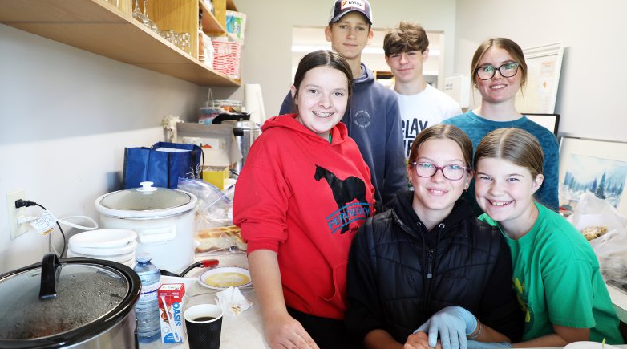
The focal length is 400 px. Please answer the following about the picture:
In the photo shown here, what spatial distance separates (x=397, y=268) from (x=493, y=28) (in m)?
3.03

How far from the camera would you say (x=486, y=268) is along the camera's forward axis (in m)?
1.19

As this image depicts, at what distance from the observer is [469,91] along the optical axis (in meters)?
3.69

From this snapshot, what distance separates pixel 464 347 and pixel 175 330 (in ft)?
2.22

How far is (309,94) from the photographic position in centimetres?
125

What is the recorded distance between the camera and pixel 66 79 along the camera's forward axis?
128cm

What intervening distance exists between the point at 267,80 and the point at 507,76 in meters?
2.76

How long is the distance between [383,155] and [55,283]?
1322mm

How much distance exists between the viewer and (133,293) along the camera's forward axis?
686 millimetres

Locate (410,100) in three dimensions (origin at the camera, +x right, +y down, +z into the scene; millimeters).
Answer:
(522, -399, 2151)

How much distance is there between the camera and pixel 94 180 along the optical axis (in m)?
1.48

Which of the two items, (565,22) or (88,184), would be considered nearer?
(88,184)

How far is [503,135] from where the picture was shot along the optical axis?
1245 millimetres

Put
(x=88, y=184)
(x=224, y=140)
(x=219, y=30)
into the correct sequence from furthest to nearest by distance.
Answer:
(x=219, y=30) → (x=224, y=140) → (x=88, y=184)

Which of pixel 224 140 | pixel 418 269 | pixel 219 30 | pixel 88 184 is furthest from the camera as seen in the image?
pixel 219 30

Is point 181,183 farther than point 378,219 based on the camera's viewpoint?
Yes

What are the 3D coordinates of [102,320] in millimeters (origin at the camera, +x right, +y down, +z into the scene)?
(-322, 222, 605)

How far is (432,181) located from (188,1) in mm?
1457

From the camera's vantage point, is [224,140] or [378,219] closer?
[378,219]

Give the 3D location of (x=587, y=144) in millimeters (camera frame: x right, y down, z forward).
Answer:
(1641, -178, 2391)

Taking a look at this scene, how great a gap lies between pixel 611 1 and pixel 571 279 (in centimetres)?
194

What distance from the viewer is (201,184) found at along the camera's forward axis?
5.77 ft

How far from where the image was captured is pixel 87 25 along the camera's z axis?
3.38ft
